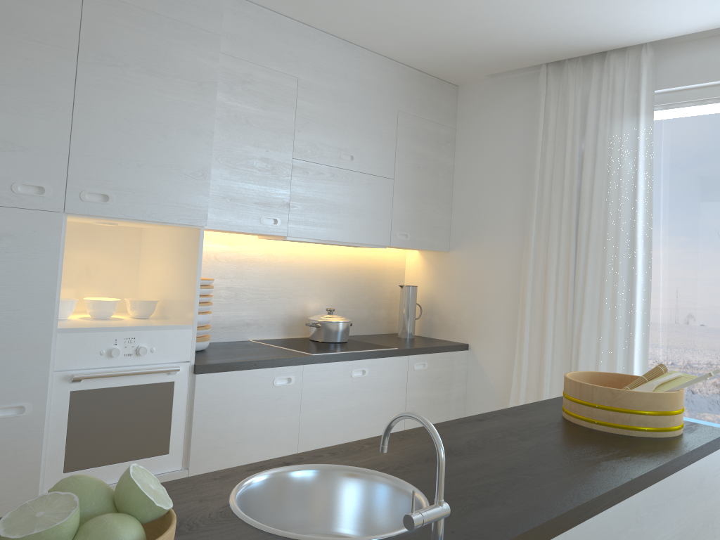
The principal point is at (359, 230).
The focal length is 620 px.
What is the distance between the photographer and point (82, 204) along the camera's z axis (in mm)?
2346

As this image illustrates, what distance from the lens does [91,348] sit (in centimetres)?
239

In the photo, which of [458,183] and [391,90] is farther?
[458,183]

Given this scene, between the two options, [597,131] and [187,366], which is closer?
[187,366]

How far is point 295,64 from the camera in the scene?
3.31m

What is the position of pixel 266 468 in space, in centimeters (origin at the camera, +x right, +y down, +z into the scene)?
(-21, 54, 142)

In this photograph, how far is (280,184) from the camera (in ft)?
10.6

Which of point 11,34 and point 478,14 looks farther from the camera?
point 478,14

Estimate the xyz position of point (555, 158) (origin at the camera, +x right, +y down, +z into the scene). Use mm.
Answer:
(1160, -428, 3687)

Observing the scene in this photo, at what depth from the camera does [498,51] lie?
3.60m

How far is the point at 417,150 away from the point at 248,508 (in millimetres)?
2991

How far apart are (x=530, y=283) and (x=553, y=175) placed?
66 centimetres

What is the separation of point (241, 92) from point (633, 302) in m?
2.29

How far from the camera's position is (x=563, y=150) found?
3654mm

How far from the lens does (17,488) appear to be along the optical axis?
219cm

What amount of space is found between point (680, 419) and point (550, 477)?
2.50 feet

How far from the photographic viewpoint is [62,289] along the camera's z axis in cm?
285

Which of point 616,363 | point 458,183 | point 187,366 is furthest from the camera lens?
point 458,183

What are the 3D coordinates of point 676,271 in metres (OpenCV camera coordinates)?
(1.68, 0.22, 3.30)

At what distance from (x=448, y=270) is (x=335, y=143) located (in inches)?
51.1

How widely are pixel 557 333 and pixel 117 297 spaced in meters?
2.39

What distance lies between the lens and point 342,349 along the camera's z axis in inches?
134

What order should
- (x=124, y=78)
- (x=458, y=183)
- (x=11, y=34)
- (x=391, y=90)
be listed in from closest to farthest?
1. (x=11, y=34)
2. (x=124, y=78)
3. (x=391, y=90)
4. (x=458, y=183)
